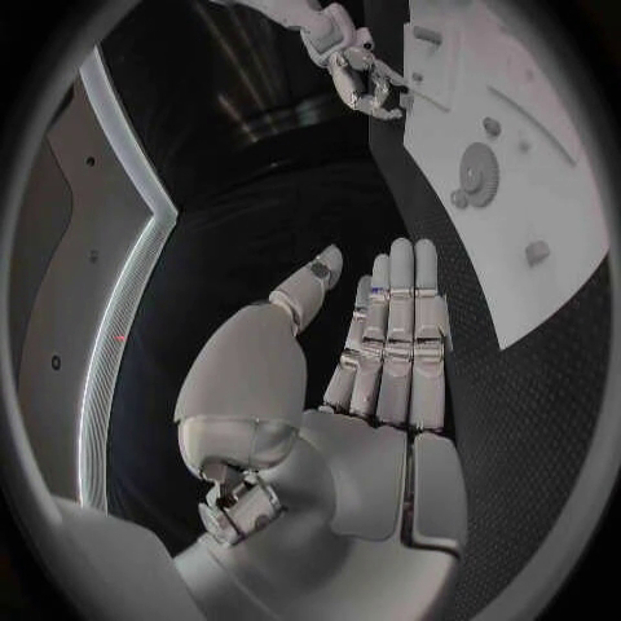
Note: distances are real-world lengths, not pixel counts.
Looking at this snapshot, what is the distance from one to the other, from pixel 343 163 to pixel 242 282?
0.982 meters

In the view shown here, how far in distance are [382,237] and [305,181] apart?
0.657 m

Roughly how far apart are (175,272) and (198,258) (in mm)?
234

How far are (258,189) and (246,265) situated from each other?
25.49 inches

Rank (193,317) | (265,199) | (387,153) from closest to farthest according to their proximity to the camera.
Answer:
(387,153)
(193,317)
(265,199)

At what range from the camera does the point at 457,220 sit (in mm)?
195

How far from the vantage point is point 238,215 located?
1103 millimetres

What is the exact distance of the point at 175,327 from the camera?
80.8 cm

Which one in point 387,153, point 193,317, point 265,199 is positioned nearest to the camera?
point 387,153

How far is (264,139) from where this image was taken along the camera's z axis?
39.80 inches

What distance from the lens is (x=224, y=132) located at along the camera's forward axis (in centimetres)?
90.6

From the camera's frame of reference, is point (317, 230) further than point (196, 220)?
No

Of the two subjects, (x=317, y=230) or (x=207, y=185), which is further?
(x=207, y=185)

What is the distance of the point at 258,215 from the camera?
1.043 m

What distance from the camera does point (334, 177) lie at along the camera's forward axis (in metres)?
1.044

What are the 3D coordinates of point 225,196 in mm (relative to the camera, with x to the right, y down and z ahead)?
(-777, -790, 1290)

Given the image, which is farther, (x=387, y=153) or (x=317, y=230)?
(x=317, y=230)

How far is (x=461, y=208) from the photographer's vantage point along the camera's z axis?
17.1 cm

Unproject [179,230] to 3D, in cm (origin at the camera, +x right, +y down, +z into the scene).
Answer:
(-124.6, -57.6, 125.9)

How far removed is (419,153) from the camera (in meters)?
0.256

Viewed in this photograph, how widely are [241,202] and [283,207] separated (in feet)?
1.404

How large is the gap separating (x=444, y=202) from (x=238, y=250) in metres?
0.980

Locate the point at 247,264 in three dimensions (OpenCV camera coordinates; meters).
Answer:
(-0.354, -0.189, 0.870)
